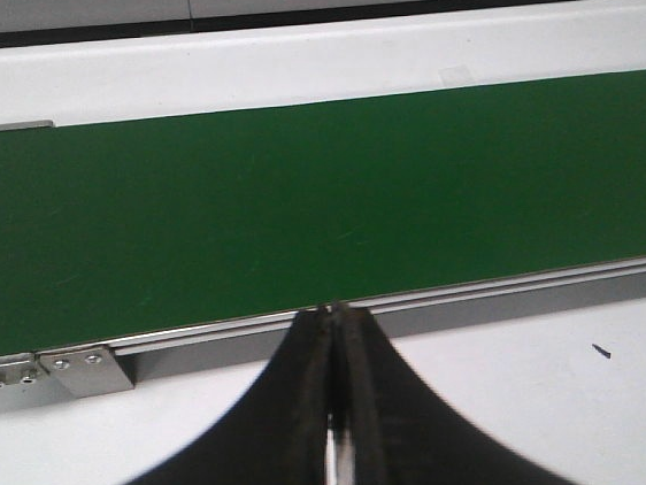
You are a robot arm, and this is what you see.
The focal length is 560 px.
Prompt: Kindly provide the distance between the point at (467,430) and the point at (16,428). [cm]
Response: around 33.3 cm

Prompt: In this photo, does the point at (294,461) lie less than 10 cm from the point the shot was taken from? (yes/no)
Response: yes

Prompt: Tell me the distance from the camera to the point at (297,299). [cm]
Response: around 30.7 cm

Prompt: Along the viewing direction, how far away is the point at (430,83) (cm)?
Response: around 49.6 cm

